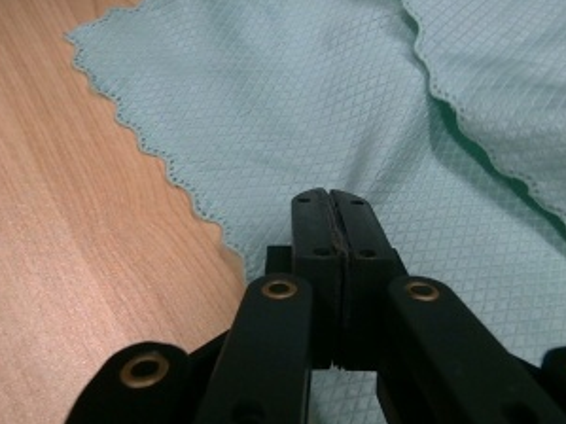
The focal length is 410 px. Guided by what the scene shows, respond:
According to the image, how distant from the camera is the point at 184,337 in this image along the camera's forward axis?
10.3cm

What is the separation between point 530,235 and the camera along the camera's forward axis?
0.10 meters

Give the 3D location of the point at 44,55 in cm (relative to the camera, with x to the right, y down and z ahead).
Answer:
(-8.1, -5.3, 14.0)

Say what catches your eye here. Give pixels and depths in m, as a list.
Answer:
- cloth (318, 106): 0.134 m

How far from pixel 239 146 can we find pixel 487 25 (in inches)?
3.73

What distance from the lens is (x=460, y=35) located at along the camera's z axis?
0.14 metres

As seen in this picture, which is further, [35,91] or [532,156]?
[35,91]

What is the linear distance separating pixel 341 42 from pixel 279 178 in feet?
0.21

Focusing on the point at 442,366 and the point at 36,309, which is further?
the point at 36,309

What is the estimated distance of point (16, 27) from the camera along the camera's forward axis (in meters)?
0.14

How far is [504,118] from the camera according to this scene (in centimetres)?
11.1

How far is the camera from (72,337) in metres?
0.10

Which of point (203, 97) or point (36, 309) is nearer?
point (36, 309)

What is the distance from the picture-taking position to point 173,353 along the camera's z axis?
0.06 metres

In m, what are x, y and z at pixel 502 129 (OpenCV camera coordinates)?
(0.058, -0.022, 0.107)

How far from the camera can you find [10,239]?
0.11 m

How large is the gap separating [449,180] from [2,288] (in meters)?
0.12

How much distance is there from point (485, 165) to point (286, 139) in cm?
5.6
